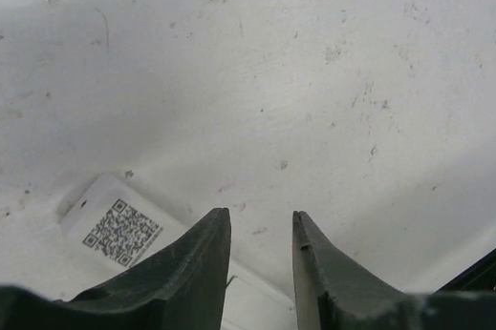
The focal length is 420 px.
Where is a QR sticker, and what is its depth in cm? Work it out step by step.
Location: (126, 231)
Opposite edges: (106, 256), (141, 212)
Size in the image = √((141 - 106)² + (256 - 212)²) = 56 px
Physical size ≈ 2.5 cm
Distance from the camera = focal length · physical size / size in the image = 420 · 2.5 / 56 = 18.8 cm
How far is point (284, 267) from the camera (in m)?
0.285
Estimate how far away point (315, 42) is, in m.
0.246
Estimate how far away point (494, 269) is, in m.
0.444
